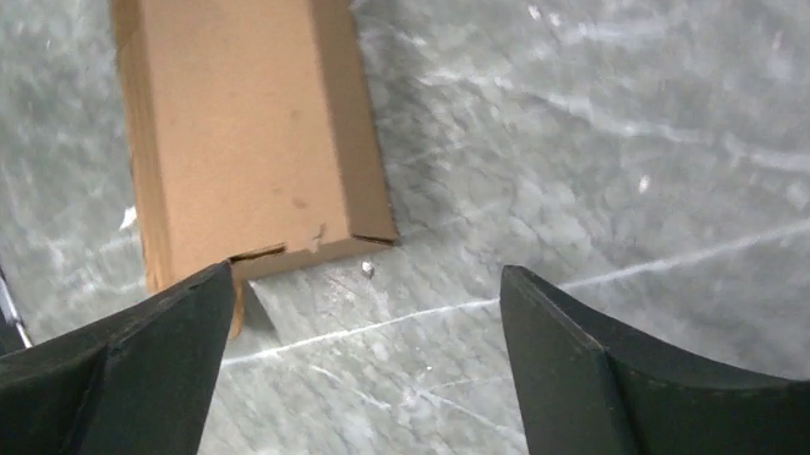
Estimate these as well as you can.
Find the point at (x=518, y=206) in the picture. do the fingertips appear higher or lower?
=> lower
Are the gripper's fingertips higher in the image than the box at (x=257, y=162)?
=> no
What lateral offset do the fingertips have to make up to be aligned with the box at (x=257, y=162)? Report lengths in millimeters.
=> 52 left
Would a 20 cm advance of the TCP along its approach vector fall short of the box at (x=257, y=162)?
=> no
